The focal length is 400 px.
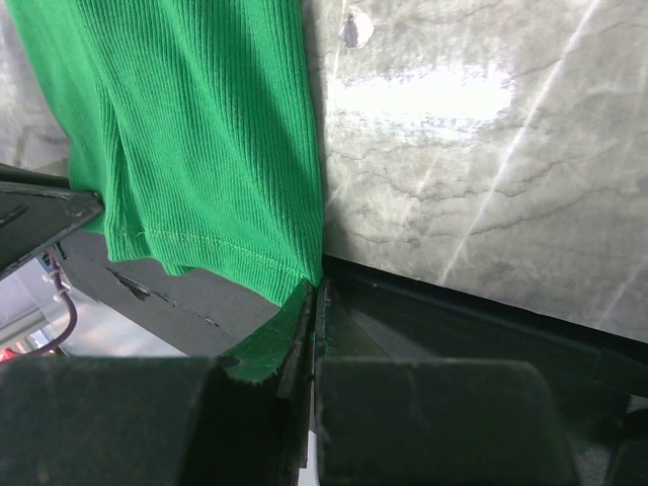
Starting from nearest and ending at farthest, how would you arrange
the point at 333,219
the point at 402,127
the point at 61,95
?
the point at 402,127
the point at 333,219
the point at 61,95

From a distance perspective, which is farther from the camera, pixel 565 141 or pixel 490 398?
pixel 565 141

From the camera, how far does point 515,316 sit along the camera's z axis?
0.366 ft

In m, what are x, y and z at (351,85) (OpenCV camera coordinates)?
(0.005, -0.042, 0.107)

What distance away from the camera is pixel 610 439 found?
106 mm

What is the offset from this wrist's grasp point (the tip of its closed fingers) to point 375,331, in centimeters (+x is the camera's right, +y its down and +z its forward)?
(2.1, 1.6, 0.0)

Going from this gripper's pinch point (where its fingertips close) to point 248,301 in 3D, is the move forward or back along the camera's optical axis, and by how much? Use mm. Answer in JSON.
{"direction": "forward", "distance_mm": 46}

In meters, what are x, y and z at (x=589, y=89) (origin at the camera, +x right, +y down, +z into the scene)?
(0.050, -0.029, 0.076)

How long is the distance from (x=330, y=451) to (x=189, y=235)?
168 mm

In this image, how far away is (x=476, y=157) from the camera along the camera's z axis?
96 mm

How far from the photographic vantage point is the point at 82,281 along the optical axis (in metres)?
0.373

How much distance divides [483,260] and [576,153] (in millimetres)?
36

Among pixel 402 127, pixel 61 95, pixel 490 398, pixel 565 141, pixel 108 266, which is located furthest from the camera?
pixel 108 266

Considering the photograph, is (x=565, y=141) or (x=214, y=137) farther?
(x=214, y=137)

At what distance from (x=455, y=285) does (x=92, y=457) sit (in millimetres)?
104

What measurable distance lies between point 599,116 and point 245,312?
0.169m

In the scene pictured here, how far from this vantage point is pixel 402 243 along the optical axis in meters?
0.123

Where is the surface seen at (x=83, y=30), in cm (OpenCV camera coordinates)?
(-9.6, -8.1, 15.2)

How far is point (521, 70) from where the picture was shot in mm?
81

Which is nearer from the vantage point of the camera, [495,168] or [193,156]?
[495,168]

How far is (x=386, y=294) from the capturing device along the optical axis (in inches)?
5.41

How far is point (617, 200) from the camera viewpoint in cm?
8.2

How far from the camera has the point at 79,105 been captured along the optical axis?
0.202 meters

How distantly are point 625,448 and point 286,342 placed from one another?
8.9cm

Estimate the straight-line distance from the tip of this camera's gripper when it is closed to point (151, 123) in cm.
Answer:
9.5

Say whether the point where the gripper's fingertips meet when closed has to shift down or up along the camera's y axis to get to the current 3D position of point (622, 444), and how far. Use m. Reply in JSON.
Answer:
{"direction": "down", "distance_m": 0.033}

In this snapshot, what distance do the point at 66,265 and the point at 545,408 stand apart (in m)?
0.445
